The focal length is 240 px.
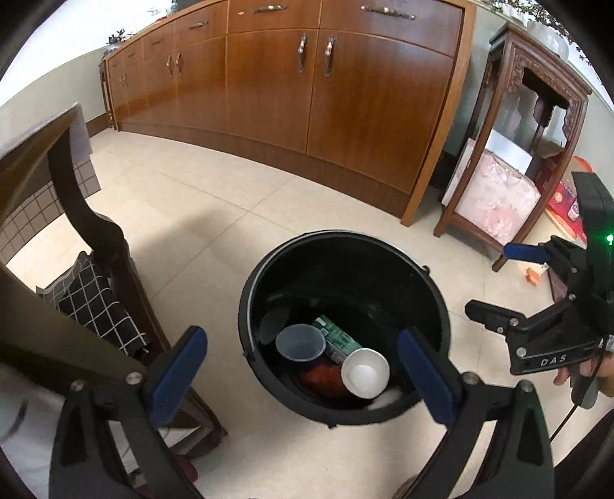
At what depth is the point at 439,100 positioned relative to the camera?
0.417 meters

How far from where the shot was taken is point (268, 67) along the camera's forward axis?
581 millimetres

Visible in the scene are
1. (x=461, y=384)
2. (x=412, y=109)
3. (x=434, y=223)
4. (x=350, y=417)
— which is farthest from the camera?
(x=434, y=223)

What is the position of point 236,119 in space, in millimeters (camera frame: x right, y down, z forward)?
(-254, -581, 800)

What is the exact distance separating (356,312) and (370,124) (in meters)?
0.529

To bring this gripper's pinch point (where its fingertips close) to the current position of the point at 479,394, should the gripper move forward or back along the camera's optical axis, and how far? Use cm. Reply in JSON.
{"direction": "back", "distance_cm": 7.8}

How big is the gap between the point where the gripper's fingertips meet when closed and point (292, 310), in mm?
278

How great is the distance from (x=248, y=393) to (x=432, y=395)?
0.395 meters

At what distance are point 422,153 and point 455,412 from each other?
0.682 meters

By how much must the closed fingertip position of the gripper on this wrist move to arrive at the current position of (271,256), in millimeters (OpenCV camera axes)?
(-33, -41, 149)

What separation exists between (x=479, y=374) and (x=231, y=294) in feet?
2.131

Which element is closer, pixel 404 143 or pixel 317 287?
pixel 317 287

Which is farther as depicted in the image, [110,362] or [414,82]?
[414,82]

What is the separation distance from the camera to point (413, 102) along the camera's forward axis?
1.519ft

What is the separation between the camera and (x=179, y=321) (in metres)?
0.458

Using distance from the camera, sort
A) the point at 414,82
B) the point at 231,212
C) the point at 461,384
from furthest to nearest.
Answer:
the point at 231,212, the point at 414,82, the point at 461,384

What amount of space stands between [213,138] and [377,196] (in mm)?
785

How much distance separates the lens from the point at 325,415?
0.170 meters

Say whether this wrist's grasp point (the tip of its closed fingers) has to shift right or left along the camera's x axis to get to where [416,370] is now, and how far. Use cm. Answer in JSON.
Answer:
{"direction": "right", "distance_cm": 5.1}

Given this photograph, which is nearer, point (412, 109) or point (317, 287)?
point (317, 287)

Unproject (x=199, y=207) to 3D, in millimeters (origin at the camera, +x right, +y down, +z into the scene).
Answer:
(-329, -180, 708)

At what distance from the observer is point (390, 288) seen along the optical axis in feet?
1.115

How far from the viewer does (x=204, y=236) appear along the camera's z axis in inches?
24.65

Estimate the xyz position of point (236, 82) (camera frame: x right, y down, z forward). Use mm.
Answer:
(-239, -682, 672)

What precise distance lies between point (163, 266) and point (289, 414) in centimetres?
47.1

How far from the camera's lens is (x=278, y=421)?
0.352 metres

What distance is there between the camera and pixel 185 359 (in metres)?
0.082
